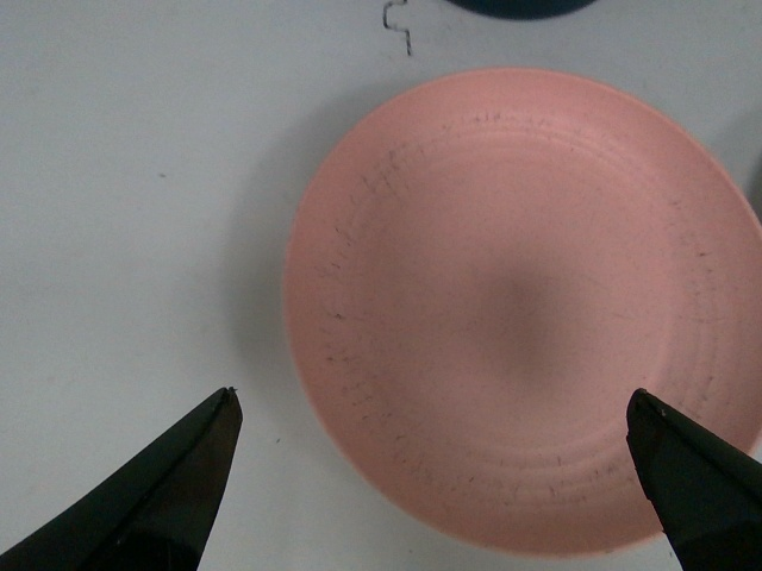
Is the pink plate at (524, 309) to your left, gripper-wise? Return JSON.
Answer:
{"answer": false}
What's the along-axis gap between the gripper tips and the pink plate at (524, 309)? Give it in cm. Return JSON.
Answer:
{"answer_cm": 11.8}
